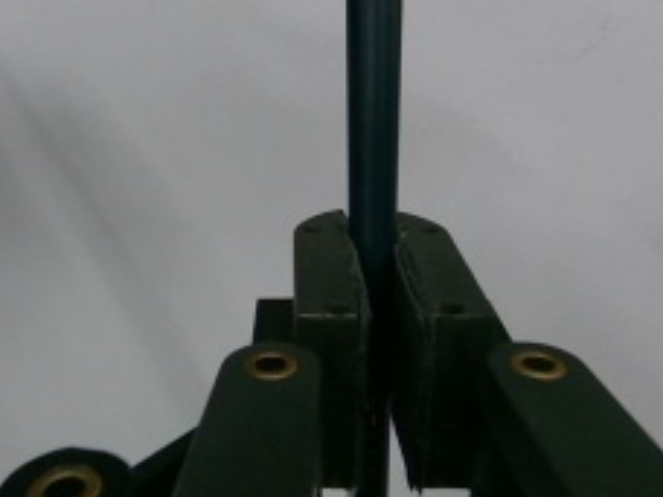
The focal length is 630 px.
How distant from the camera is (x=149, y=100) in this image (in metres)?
0.256

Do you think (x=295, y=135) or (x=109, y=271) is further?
(x=295, y=135)

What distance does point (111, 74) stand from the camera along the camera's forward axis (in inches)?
10.45

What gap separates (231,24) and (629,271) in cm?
20.7

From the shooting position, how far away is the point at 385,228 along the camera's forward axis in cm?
8.3

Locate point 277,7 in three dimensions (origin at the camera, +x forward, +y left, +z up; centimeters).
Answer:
(31.5, 2.7, 12.2)

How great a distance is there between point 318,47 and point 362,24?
23.1 centimetres

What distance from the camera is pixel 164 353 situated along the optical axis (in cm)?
18.3

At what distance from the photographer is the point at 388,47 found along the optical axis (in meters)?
0.075

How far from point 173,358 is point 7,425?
4.6cm

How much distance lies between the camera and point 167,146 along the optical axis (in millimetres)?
239

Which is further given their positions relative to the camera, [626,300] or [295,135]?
[295,135]

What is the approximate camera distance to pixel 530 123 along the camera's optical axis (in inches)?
10.78

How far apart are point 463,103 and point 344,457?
9.00 inches

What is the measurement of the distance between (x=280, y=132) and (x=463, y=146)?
2.94 inches

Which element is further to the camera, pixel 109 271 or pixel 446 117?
pixel 446 117

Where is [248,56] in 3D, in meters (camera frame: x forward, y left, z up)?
(0.285, 0.038, 0.088)

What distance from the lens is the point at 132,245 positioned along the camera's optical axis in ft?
0.680

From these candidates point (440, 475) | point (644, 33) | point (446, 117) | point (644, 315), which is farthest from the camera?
point (644, 33)

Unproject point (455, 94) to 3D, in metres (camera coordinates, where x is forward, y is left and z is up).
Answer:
(0.282, -0.055, 0.069)

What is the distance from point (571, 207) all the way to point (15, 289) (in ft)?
0.645

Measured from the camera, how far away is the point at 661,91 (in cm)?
30.1

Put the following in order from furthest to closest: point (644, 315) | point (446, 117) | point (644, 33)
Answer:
1. point (644, 33)
2. point (446, 117)
3. point (644, 315)
